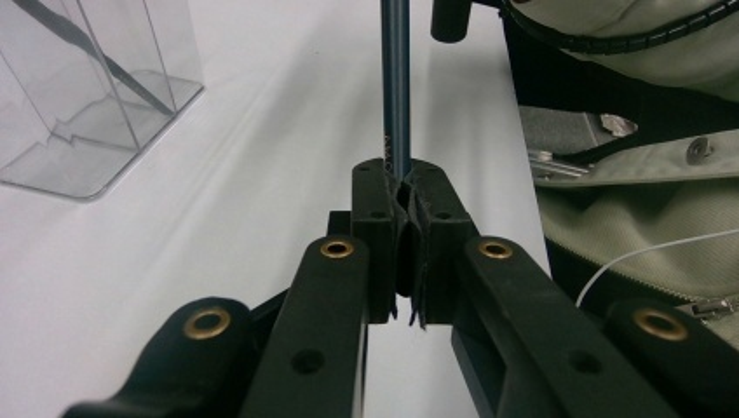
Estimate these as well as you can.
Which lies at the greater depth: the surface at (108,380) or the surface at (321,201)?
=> The surface at (321,201)
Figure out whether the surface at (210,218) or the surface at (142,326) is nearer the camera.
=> The surface at (142,326)
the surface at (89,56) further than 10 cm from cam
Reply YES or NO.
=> YES
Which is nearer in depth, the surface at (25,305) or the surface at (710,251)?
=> The surface at (25,305)
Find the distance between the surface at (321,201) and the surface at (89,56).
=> 12.9 cm
